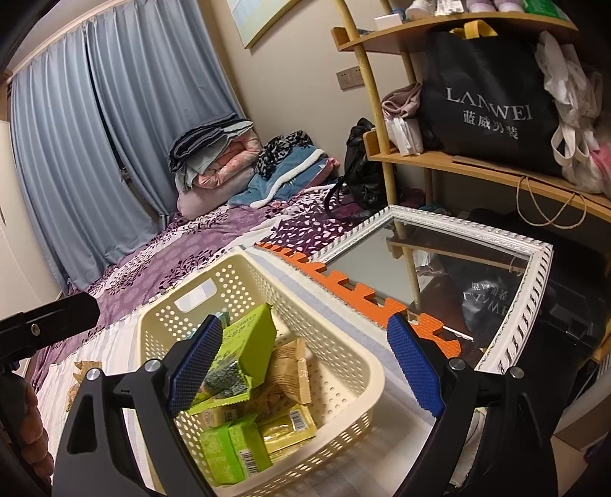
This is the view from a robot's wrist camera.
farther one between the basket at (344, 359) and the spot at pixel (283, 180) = the spot at pixel (283, 180)
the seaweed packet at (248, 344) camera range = 19.4 cm
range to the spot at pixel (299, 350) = 24.4 cm
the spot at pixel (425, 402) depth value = 6.3 cm
